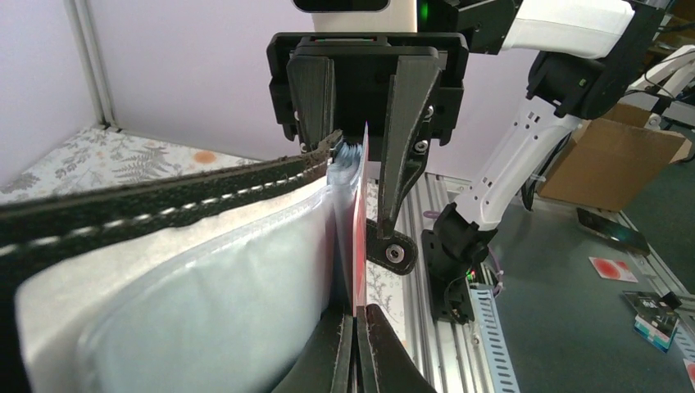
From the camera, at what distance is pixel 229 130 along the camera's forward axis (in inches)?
33.19

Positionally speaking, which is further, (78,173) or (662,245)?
(662,245)

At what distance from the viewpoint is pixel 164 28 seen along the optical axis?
70.3 centimetres

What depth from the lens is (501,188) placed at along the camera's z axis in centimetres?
49.7

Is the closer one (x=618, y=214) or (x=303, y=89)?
(x=303, y=89)

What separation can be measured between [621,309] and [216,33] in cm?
95.3

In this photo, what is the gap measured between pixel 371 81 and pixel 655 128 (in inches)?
36.60

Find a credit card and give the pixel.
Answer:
[358,246]

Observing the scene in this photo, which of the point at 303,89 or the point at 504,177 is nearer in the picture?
the point at 303,89

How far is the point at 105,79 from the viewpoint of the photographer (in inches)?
30.29

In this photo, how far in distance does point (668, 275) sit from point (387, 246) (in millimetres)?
920

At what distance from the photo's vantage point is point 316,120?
0.149m

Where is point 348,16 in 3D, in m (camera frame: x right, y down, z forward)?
(0.000, -0.101, 0.200)

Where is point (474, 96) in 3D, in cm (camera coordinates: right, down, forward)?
(27.2, -21.5, 76.4)

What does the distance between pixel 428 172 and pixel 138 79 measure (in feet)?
2.302

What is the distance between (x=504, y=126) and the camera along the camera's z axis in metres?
0.805

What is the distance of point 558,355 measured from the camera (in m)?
0.563

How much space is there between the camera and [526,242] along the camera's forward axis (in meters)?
0.761
